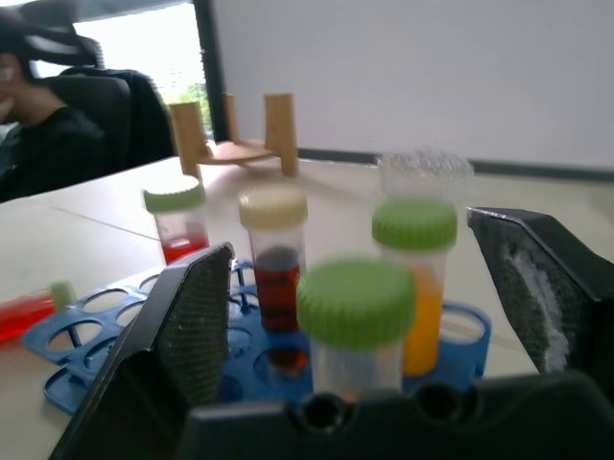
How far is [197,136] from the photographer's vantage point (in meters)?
0.645

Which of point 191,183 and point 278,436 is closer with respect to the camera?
point 278,436

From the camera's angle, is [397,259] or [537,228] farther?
[397,259]

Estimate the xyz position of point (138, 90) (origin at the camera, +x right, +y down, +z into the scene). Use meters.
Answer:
(-0.443, -0.379, 1.012)

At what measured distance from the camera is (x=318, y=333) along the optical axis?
10.6 centimetres

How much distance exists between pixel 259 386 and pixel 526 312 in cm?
13.1

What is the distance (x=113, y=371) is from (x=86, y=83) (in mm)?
1183

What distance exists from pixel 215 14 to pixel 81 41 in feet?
1.365

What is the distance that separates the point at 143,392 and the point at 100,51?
49.87 inches

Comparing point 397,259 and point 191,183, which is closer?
point 397,259

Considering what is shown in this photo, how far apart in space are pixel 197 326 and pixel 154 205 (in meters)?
0.154

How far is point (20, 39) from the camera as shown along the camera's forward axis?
92.3 cm

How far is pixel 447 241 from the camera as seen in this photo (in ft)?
0.512

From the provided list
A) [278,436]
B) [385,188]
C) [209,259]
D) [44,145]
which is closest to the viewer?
[278,436]

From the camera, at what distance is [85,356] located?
0.679 feet

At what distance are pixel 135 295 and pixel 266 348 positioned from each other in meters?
0.115

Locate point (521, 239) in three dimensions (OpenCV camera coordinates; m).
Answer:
(0.044, 0.002, 0.076)

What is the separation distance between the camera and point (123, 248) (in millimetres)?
435

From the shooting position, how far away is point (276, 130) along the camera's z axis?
0.646 meters

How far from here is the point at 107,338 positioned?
0.220 meters

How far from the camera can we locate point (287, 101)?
2.044ft

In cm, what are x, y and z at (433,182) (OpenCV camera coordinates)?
(16.8, -6.2, 48.4)

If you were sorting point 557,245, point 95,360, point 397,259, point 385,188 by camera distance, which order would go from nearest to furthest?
point 557,245
point 397,259
point 95,360
point 385,188
